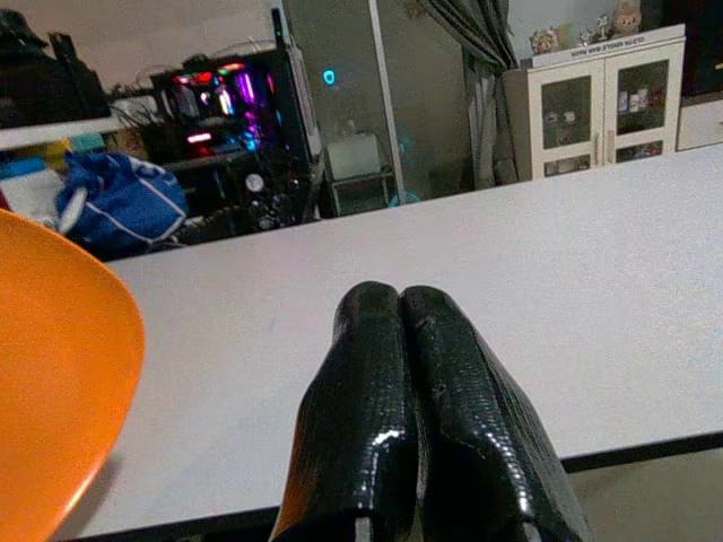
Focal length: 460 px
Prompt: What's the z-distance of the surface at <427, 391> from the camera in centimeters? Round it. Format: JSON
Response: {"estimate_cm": 7}

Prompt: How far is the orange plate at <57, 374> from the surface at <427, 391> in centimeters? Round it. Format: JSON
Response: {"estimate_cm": 34}

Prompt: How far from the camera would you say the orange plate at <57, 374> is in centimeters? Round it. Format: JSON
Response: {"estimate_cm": 31}

